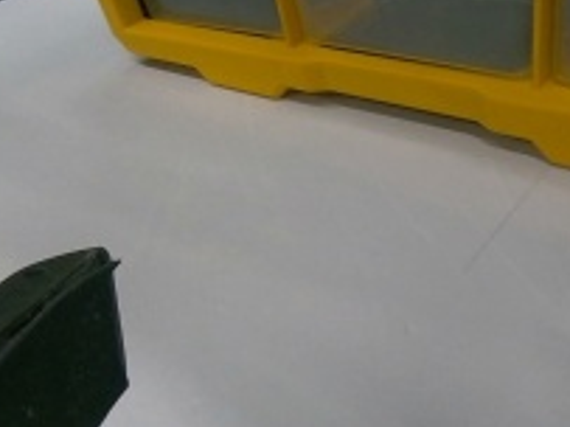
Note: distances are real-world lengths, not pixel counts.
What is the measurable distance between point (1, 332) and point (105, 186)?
219mm

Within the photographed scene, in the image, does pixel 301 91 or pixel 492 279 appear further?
pixel 301 91

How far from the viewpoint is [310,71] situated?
27.9 centimetres

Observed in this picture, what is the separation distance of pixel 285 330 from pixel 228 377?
22 mm

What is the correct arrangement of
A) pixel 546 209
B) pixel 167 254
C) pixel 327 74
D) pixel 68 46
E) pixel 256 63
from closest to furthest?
pixel 546 209, pixel 167 254, pixel 327 74, pixel 256 63, pixel 68 46

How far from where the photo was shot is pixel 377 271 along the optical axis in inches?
7.88

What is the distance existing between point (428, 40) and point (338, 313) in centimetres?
11.6

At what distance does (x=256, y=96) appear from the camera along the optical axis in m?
0.316

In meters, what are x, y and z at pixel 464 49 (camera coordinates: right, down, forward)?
(0.068, -0.062, 0.227)

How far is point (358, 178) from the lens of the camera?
243 mm

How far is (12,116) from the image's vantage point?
1.194 ft

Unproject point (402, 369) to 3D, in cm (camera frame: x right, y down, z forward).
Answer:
(3.3, 4.4, 16.7)

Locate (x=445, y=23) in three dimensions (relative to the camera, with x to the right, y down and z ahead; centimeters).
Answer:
(6.0, -7.1, 22.7)

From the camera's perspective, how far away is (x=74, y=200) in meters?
0.280

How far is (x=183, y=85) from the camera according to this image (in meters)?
0.348

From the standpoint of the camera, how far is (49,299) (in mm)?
77

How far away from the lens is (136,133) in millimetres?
315

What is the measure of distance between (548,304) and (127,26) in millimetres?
286

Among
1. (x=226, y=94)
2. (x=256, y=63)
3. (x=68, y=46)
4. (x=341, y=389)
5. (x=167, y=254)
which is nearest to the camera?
(x=341, y=389)

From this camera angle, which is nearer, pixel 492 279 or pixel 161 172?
pixel 492 279

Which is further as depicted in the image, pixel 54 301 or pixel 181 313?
pixel 181 313

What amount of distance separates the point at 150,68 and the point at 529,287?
271mm

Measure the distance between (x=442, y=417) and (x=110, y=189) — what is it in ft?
0.601
